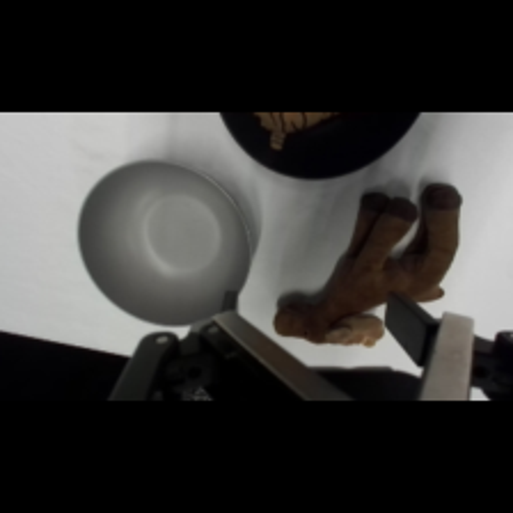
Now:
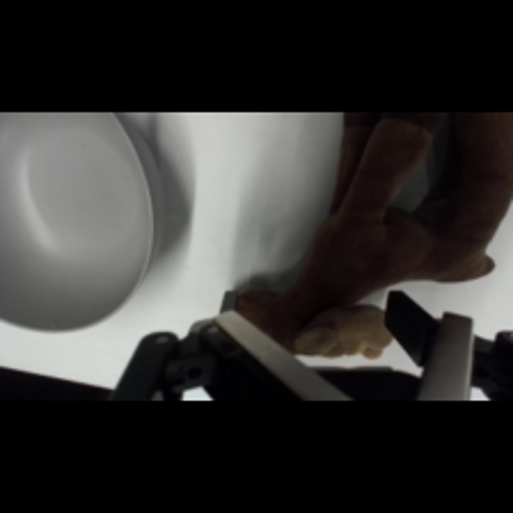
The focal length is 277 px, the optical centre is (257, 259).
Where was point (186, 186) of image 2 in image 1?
[256, 235]
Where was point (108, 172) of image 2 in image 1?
[205, 223]
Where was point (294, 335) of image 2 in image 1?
[325, 331]
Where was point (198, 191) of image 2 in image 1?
[263, 238]
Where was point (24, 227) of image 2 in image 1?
[142, 255]
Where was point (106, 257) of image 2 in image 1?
[195, 277]
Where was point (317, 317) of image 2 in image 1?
[340, 322]
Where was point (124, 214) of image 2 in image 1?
[212, 249]
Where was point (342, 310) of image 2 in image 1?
[355, 318]
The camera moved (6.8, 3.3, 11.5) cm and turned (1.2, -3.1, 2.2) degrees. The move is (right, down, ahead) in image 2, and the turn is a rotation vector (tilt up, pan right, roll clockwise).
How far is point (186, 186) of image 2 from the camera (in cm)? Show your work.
Match in image 1: (256, 235)
Lens distortion: small
With the camera's turn undone = (256, 235) rotated by (-1.2, 3.1, -2.2) degrees = (270, 241)
Shift in x = 270 - 186 = 84 px
Pixels from centre = 270 - 257 = 13 px
Depth = (focal length · move right - pixels from centre · move ahead) / shift = (277 · 6.8 - 13 · 11.5) / 84 = (1883.6 - 149.5) / 84 = 1734.1 / 84 = 20.6 cm
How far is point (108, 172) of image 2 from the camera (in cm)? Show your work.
Match in image 1: (205, 223)
Lens distortion: small
With the camera's turn undone = (205, 223) rotated by (-1.2, 3.1, -2.2) degrees = (219, 231)
Shift in x = 219 - 108 = 111 px
Pixels from centre = 219 - 257 = -38 px
Depth = (focal length · move right - pixels from centre · move ahead) / shift = (277 · 6.8 - (-38) · 11.5) / 111 = (1883.6 - (-437)) / 111 = 2320.6 / 111 = 20.9 cm
